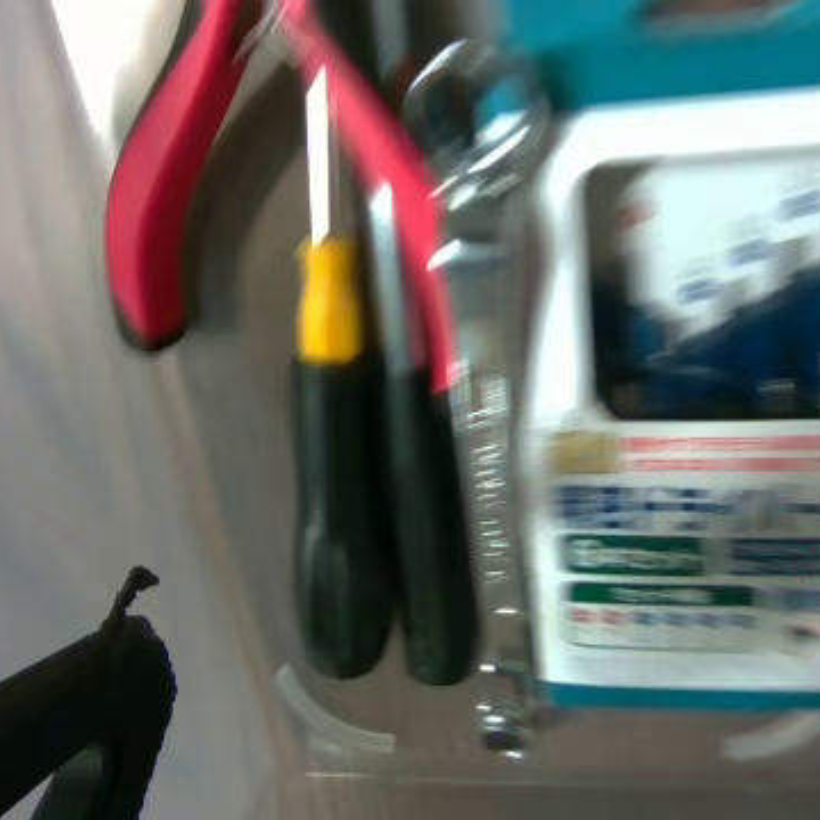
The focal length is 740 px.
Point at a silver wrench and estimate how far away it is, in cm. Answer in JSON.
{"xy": [486, 477], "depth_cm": 14.7}
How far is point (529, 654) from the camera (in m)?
0.174
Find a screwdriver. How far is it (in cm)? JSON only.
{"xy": [331, 456], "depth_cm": 15.4}
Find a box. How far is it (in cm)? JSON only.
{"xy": [730, 411], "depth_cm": 13.1}
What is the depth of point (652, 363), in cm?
13.0
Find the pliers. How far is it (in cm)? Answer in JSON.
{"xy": [169, 185], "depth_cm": 13.8}
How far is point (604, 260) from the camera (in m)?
0.125
